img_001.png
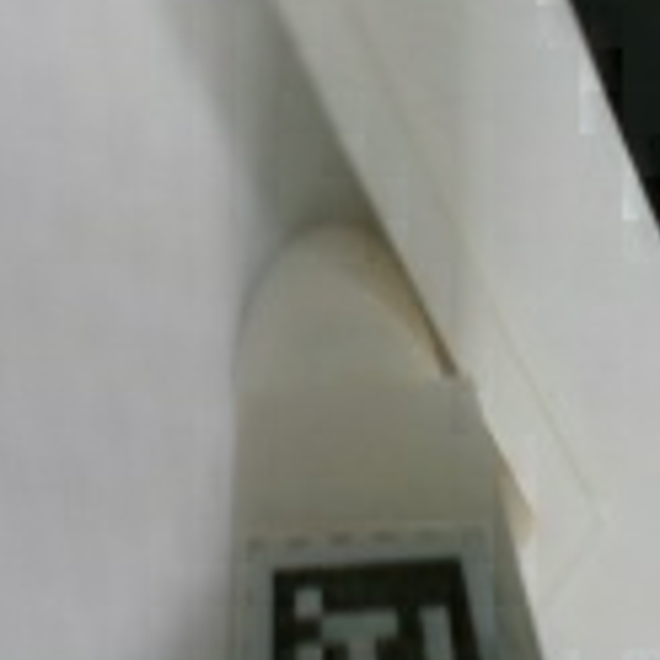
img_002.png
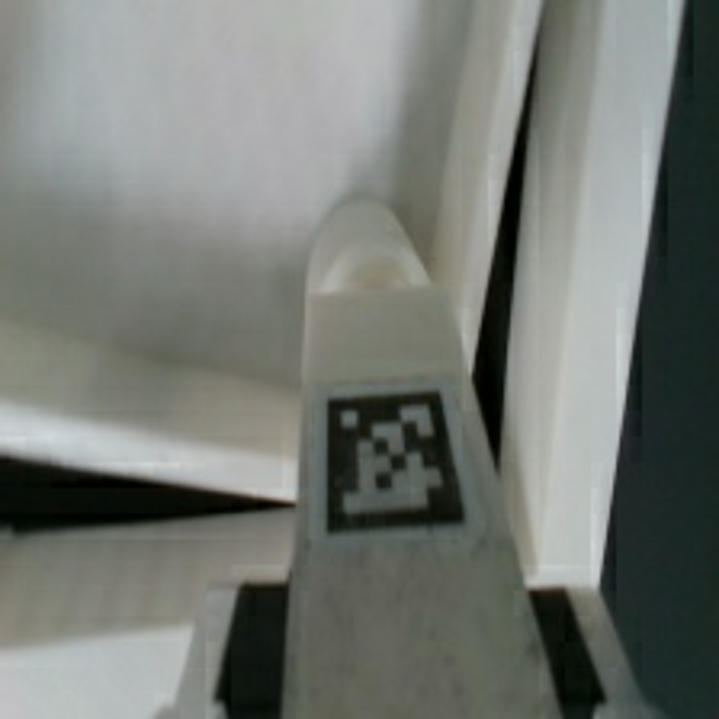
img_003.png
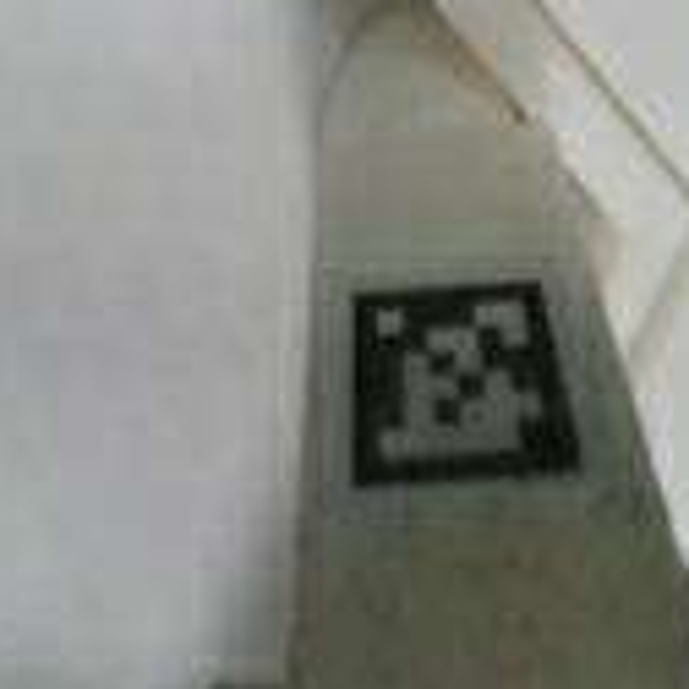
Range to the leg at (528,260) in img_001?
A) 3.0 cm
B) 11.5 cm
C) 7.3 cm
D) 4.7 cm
B) 11.5 cm
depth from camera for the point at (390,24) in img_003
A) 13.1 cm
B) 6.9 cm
A) 13.1 cm
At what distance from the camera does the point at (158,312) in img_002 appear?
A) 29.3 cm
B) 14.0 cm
B) 14.0 cm
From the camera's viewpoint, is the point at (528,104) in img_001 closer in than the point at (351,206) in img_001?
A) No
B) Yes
B) Yes
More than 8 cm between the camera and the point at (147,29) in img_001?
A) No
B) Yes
B) Yes
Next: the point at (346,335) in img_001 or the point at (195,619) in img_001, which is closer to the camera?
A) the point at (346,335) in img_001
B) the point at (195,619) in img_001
A) the point at (346,335) in img_001
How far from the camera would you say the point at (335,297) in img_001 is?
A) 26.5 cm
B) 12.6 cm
B) 12.6 cm
